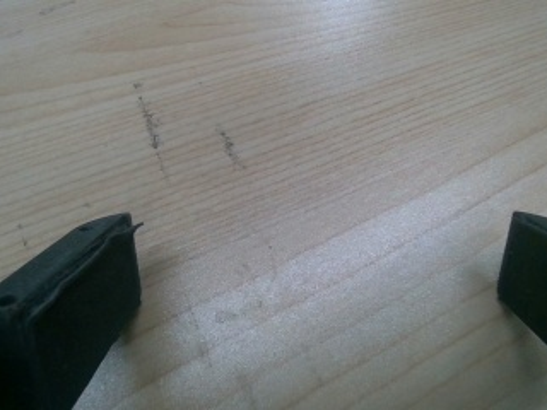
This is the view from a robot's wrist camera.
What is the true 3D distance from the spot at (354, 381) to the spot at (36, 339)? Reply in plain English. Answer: Estimated: 2.7in.
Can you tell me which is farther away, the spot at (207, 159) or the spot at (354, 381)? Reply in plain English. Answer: The spot at (207, 159) is the more distant one.
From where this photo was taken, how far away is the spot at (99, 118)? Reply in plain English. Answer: I'd estimate 4.9in.
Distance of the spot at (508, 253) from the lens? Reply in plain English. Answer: 3.1in, roughly.
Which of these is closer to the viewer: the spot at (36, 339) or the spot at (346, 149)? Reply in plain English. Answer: the spot at (36, 339)
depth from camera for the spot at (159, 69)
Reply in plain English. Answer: Around 5.2in.
